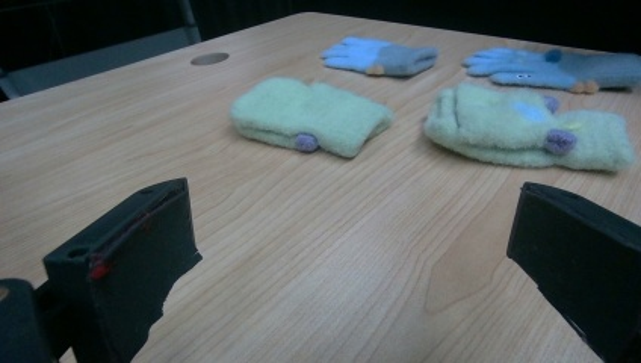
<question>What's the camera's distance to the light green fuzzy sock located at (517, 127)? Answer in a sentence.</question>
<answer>The light green fuzzy sock located at (517, 127) appears at a camera distance of 19.6 cm.</answer>
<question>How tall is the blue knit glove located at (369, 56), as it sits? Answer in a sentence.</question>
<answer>In this pose, the height of the blue knit glove located at (369, 56) is 1.9 cm.</answer>
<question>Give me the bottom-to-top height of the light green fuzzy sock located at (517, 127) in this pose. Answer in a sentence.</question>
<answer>In this pose, the height of the light green fuzzy sock located at (517, 127) is 2.5 cm.</answer>
